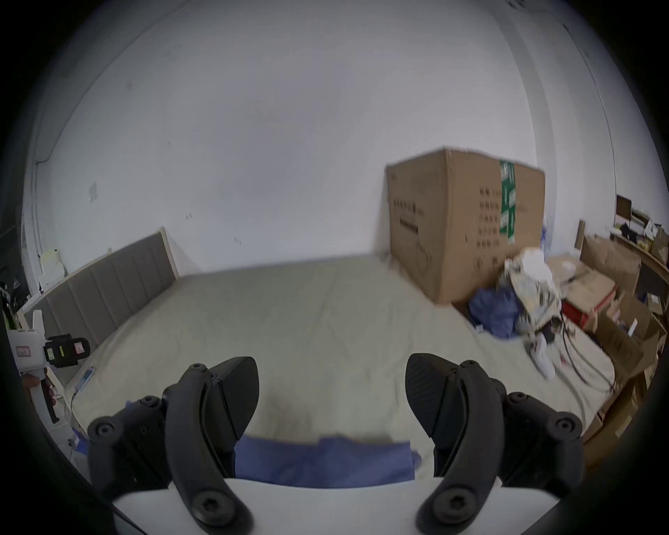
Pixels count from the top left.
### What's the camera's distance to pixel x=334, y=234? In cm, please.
114.7 cm, roughly.

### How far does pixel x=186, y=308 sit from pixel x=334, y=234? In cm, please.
They're about 88.7 cm apart.

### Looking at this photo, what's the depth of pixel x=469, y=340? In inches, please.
Approximately 17.4 in.

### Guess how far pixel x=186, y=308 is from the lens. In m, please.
Its depth is about 0.748 m.

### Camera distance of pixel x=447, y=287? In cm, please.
I'd say 59.4 cm.

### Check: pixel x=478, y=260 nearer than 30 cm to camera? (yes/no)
No.

